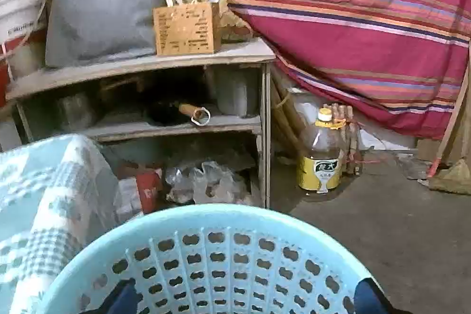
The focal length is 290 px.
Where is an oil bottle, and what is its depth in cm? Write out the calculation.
Pixel: (323, 155)
Endpoints: (318, 194), (326, 107)
Apparent span = √((326 − 318)² + (194 − 107)²) = 87 px
Real span ≈ 30.8 cm
Depth = focal length × real span ÷ apparent span = 290 × 30.8 ÷ 87 = 102.7 cm
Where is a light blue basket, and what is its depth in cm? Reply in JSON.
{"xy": [210, 269], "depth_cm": 28.5}
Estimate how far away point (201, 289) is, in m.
0.298
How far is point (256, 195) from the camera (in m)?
0.998
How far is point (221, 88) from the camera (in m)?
0.782
